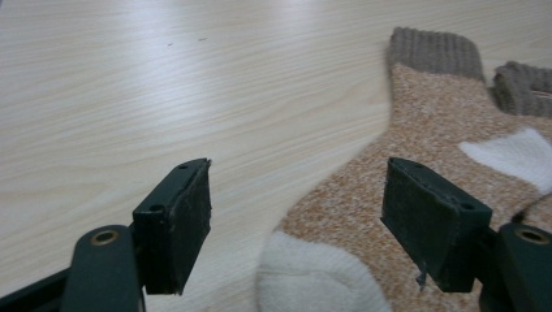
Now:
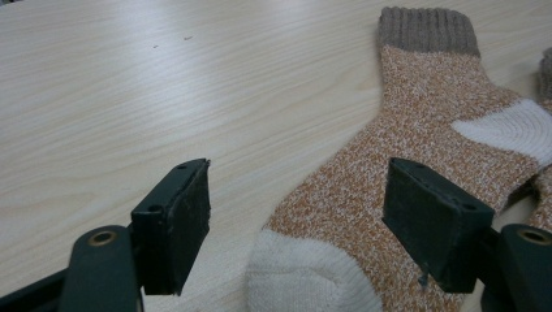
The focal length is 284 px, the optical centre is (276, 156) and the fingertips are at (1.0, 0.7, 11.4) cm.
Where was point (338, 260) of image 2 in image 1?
[351, 266]
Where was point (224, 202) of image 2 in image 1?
[235, 202]
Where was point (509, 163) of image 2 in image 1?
[512, 187]
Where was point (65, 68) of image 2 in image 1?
[78, 58]
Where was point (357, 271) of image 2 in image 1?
[369, 277]
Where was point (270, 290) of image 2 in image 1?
[283, 291]
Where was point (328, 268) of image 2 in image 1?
[342, 273]
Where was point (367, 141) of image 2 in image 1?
[378, 153]
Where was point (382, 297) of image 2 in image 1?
[391, 304]
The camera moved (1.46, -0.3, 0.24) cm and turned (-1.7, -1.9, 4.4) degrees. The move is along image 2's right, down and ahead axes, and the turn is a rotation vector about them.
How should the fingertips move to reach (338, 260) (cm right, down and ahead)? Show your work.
In image 1: (351, 266)
Lens distortion: small
Corrected for the turn = (351, 266) rotated by (1.7, 1.9, -4.4) degrees = (368, 251)
Disparity in x = 368 - 338 = 30 px
Pixels from centre = 368 - 276 = 92 px
Depth = (focal length * move right - pixels from centre * move ahead) / disparity = (284 * 1.46 - 92 * 0.24) / 30 = (414.64 - 22.08) / 30 = 392.56 / 30 = 13.1 cm
Right of the camera = (x - centre x) * depth / focal length = (338 - 276) * 13.1 / 284 = 2.9 cm
Down from the camera = (y - centre y) * depth / focal length = (260 - 156) * 13.1 / 284 = 4.8 cm
Offset = (right, down, depth) - fingertips = (2.9, 4.8, 13.1) - (1.0, 0.7, 11.4) = (1.9, 4.1, 1.7) cm
If I closed now, would that point be between the fingertips? no
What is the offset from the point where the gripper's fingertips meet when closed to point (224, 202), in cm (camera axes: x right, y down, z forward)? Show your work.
In image 1: (235, 202)
Lens distortion: small
Corrected for the turn = (235, 202) rotated by (1.7, 1.9, -4.4) degrees = (248, 196)
Disparity in x = 248 - 224 = 24 px
Pixels from centre = 248 - 276 = -28 px
Depth = (focal length * move right - pixels from centre * move ahead) / disparity = (284 * 1.46 - (-28) * 0.24) / 24 = (414.64 - (-6.72)) / 24 = 421.36 / 24 = 17.6 cm
Right of the camera = (x - centre x) * depth / focal length = (224 - 276) * 17.6 / 284 = -3.2 cm
Down from the camera = (y - centre y) * depth / focal length = (202 - 156) * 17.6 / 284 = 2.9 cm
Offset = (right, down, depth) - fingertips = (-3.2, 2.9, 17.6) - (1.0, 0.7, 11.4) = (-4.2, 2.2, 6.2) cm
If I closed now, would that point be between the fingertips? no
